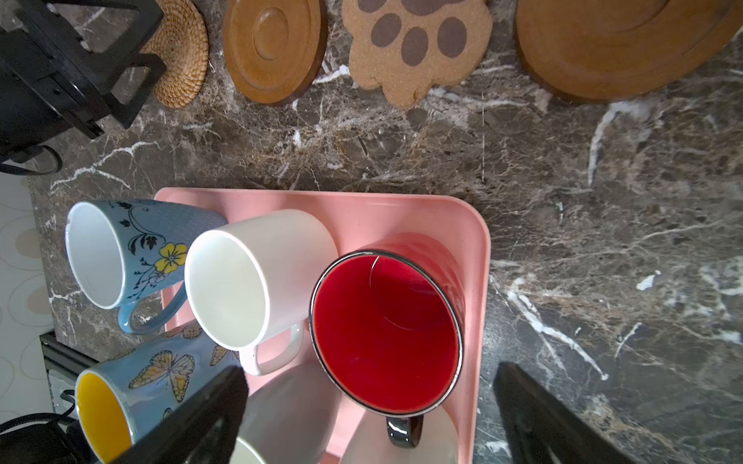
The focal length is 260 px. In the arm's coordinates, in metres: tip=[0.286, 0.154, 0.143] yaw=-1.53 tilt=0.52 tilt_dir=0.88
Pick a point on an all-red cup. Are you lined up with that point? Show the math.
All-red cup: at (386, 333)
Spot straight below the gripper: (430, 275)
Error right in the picture ≈ -0.030 m
Error up in the picture ≈ -0.042 m
Picture right, in the arm's axes = (cos(yaw), sin(yaw)) = (cos(-1.53), sin(-1.53)) = (0.041, -0.999)
Picture up, in the arm's axes = (-sin(yaw), cos(yaw)) = (0.999, 0.041)
Move = error right * picture right + error up * picture up = -0.030 * (0.041, -0.999) + (-0.042) * (0.999, 0.041) = (-0.043, 0.028) m
Target = tip + move = (0.286, 0.154) + (-0.043, 0.028) = (0.243, 0.182) m
Distance to move = sqrt((-0.043)^2 + 0.028^2) = 0.051 m
Lined up (within 0.02 m)? 0.051 >= 0.02, so no
